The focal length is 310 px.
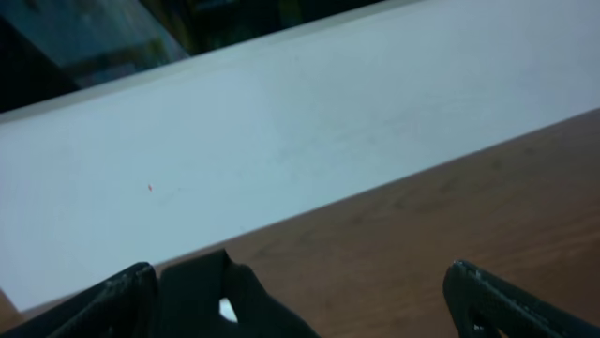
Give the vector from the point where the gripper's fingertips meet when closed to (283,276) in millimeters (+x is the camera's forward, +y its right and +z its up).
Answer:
(414, -30, -145)

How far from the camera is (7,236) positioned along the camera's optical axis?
588mm

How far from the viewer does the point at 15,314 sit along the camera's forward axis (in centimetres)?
62.9

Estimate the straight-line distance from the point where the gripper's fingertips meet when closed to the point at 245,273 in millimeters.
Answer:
268

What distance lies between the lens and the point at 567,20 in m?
0.684

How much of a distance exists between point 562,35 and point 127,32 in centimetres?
93.2

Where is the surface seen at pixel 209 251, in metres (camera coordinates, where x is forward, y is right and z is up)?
(0.650, -0.199, -0.174)

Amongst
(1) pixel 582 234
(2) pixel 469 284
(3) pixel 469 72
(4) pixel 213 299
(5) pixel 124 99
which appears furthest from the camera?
(3) pixel 469 72

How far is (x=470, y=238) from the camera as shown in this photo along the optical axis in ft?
1.535

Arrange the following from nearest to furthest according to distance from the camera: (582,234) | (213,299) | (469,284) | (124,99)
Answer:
(469,284), (213,299), (582,234), (124,99)

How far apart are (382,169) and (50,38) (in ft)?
2.291

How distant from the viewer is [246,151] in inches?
24.79

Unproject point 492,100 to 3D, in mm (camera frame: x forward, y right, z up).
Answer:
(707, 446, 160)

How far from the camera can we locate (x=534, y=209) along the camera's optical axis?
1.600 feet

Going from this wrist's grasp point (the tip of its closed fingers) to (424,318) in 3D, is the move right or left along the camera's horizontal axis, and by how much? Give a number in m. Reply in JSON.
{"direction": "right", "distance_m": 0.149}

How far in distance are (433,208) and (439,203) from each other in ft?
0.070

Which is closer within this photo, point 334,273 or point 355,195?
point 334,273

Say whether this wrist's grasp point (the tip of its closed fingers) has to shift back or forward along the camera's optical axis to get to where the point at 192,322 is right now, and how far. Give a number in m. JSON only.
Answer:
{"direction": "forward", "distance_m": 0.181}

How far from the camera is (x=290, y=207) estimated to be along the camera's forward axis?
0.687 m

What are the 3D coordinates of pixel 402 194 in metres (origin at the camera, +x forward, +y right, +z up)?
(0.644, 0.212, -0.054)

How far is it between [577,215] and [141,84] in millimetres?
753

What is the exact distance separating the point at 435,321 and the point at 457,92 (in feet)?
1.696

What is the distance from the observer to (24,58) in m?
0.540

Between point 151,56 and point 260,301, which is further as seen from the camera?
point 151,56

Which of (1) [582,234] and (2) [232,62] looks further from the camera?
(2) [232,62]

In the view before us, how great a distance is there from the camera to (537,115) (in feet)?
2.442

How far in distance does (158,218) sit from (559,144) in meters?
0.876
